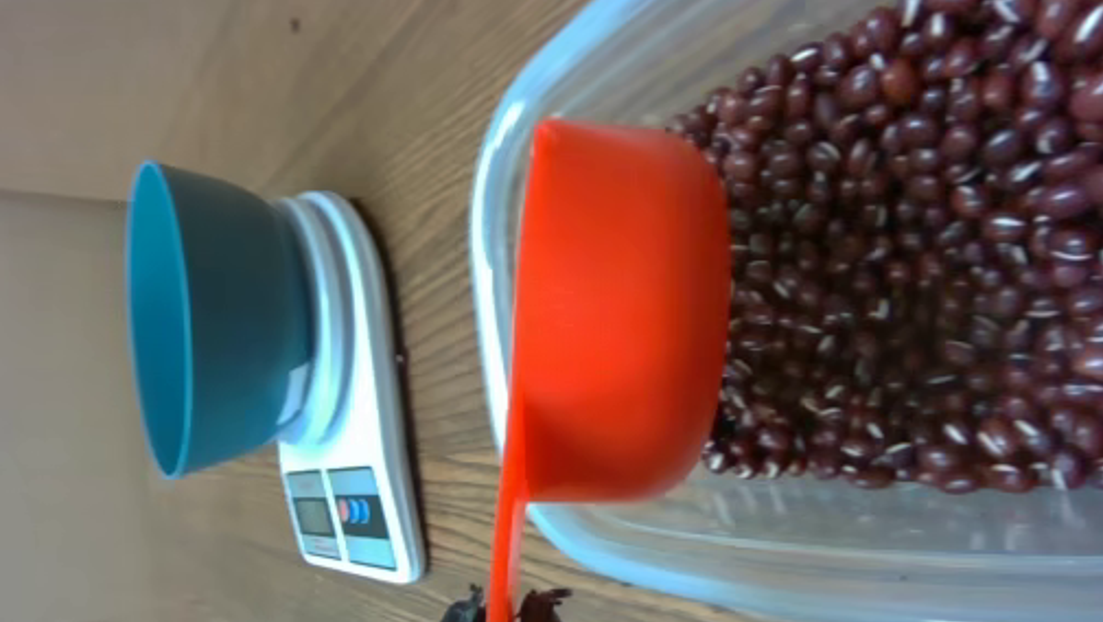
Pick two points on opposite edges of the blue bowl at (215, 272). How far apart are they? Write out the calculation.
True span ≈ 13.8 cm
Edge pixels: (212, 179), (228, 459)
Span in pixels = √((228 − 212)² + (459 − 179)²) = 280 px
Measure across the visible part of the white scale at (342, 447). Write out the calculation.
True span ≈ 21.3 cm
Edge pixels: (308, 193), (361, 574)
Span in pixels = √((361 − 308)² + (574 − 193)²) = 385 px
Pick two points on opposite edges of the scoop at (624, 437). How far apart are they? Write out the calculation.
True span ≈ 2.7 cm
Edge pixels: (509, 427), (700, 445)
Span in pixels = √((700 − 509)² + (445 − 427)²) = 192 px
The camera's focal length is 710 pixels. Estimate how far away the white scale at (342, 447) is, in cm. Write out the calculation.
Depth = focal length × true span ÷ span in pixels = 710 × 21.3 ÷ 385 = 39.3 cm
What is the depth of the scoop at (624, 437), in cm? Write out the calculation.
Depth = focal length × true span ÷ span in pixels = 710 × 2.7 ÷ 192 = 10.0 cm
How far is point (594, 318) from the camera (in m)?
0.092
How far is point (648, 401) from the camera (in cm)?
9.4
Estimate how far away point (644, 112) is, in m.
0.163
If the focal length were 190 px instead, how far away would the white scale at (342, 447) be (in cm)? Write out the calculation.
Depth = focal length × true span ÷ span in pixels = 190 × 21.3 ÷ 385 = 10.5 cm
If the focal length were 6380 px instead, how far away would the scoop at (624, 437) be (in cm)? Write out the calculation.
Depth = focal length × true span ÷ span in pixels = 6380 × 2.7 ÷ 192 = 89.7 cm
